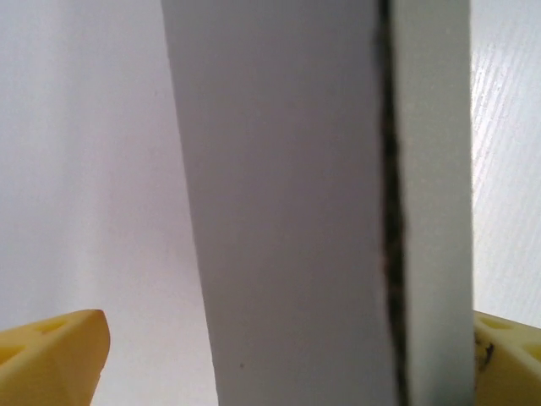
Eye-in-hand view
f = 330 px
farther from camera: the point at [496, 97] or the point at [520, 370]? the point at [496, 97]
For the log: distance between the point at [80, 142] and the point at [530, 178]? about 21 centimeters
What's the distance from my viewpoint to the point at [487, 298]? about 16 centimeters
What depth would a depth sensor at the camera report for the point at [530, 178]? about 15 centimeters
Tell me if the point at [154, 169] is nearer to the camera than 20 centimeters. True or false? true
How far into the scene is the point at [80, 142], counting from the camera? about 15 centimeters
